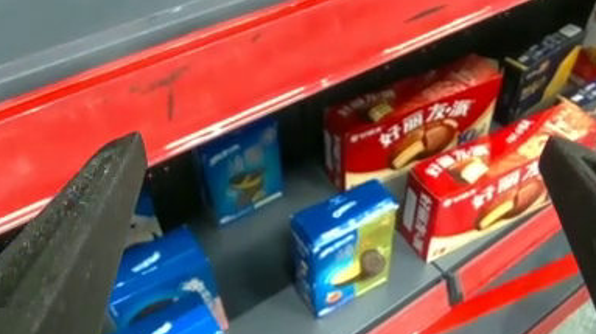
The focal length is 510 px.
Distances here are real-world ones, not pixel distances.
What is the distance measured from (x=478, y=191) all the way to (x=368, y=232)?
137mm

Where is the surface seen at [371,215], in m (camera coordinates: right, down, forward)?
(0.066, 0.046, 0.477)

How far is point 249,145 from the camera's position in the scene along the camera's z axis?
0.573m

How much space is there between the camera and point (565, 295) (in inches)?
37.54

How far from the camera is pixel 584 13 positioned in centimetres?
85.7

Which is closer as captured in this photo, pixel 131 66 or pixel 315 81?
pixel 131 66

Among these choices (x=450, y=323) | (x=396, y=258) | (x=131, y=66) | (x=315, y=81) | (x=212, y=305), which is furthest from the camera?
(x=450, y=323)

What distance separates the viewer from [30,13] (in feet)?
0.690

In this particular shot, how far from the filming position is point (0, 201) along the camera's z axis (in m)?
0.183

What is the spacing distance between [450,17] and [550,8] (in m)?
0.644

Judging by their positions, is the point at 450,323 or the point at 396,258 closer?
the point at 396,258

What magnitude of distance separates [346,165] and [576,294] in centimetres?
62.7

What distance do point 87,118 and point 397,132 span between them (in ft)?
1.557

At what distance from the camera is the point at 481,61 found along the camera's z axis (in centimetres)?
66.6

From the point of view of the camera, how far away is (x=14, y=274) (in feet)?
0.274

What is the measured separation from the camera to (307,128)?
0.690m

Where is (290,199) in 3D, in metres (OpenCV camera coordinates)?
(-0.013, 0.043, 0.652)

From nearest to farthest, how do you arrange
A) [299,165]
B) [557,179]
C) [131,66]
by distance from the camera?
[557,179]
[131,66]
[299,165]

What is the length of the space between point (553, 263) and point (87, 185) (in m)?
1.057

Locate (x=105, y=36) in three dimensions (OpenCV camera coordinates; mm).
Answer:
(-73, -49, 194)

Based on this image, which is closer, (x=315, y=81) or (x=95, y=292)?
(x=95, y=292)

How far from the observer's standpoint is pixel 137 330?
40.8 cm

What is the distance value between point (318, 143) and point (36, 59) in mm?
538
